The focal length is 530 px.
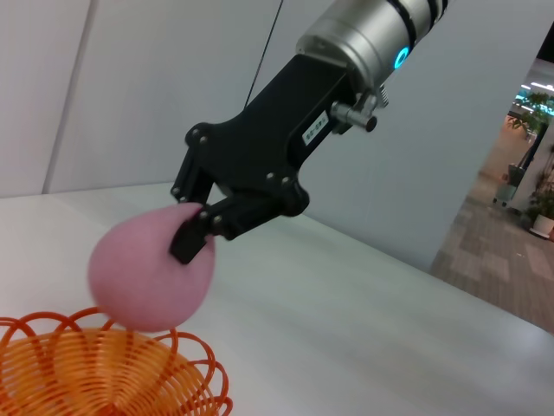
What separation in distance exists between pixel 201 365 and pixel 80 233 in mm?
217

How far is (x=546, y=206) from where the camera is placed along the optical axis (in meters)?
4.655

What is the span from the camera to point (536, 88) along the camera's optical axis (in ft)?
15.257

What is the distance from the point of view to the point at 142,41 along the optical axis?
0.615 meters

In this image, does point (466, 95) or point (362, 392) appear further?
point (466, 95)

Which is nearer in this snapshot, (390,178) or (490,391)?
(490,391)

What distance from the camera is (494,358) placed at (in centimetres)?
60.3

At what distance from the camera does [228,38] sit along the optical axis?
0.787 m

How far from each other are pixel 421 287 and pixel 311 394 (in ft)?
1.335

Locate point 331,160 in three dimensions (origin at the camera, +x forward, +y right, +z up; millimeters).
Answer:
(913, 105, 86)

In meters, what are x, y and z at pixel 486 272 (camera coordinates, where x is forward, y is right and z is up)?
(3.081, 1.244, -0.359)

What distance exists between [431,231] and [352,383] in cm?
50.2

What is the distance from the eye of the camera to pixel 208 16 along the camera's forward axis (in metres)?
0.719

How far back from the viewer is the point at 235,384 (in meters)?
0.375

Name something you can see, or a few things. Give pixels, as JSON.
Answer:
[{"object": "peach", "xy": [143, 277]}]

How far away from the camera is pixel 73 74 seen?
1.773ft

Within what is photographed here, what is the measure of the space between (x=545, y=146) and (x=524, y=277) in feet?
6.240

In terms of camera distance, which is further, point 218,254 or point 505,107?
point 505,107
